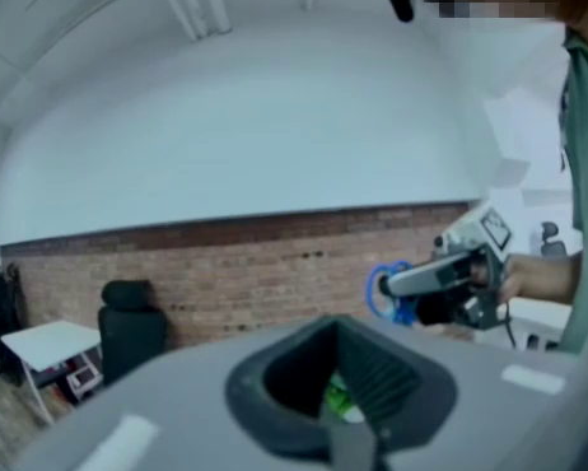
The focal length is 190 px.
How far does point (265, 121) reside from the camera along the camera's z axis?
2.904ft

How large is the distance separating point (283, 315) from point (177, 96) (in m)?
1.387

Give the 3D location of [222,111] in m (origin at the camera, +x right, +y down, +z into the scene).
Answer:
(-0.408, -0.647, 0.901)

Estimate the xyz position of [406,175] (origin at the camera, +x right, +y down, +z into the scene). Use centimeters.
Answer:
(57.4, -31.0, 84.3)

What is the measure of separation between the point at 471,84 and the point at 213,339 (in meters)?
2.287

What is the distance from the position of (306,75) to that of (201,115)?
0.624m

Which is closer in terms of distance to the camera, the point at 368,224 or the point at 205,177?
the point at 205,177

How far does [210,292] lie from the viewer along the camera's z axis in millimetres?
1001

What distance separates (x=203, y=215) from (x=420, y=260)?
3.883ft

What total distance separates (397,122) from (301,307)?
3.748 feet

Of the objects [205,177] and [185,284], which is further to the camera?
[185,284]

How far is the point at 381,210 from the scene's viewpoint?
982 millimetres

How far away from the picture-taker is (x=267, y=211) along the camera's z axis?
868 millimetres

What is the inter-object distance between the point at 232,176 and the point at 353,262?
0.745m

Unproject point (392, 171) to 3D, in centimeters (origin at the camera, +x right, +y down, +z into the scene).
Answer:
(49.2, -32.5, 84.7)

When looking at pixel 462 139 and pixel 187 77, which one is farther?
pixel 187 77

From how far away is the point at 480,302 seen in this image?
0.478ft

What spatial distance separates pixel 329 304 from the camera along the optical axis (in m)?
0.972

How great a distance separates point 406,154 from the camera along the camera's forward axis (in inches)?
33.31

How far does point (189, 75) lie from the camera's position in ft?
3.049

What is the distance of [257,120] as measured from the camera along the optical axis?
888 millimetres
